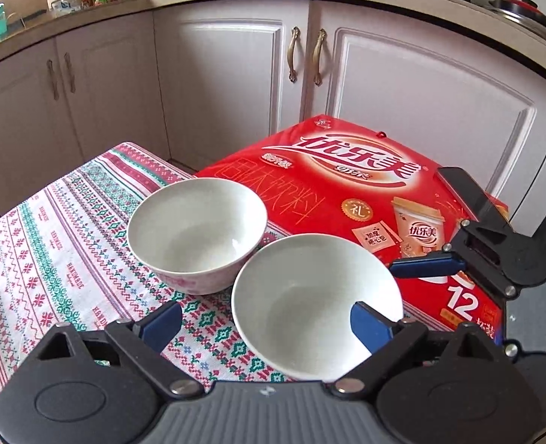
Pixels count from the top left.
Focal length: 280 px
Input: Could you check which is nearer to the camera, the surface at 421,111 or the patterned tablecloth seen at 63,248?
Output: the patterned tablecloth seen at 63,248
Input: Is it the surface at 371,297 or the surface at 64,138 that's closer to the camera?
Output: the surface at 371,297
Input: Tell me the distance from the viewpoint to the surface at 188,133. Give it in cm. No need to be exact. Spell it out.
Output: one hundred two centimetres
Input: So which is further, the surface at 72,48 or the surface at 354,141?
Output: the surface at 72,48
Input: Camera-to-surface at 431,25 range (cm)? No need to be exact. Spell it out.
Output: thirty-seven centimetres
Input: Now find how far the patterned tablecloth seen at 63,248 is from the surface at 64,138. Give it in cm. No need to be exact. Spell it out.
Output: seventy-four centimetres
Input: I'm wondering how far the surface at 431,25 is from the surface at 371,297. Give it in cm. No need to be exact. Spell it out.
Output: fifty-three centimetres
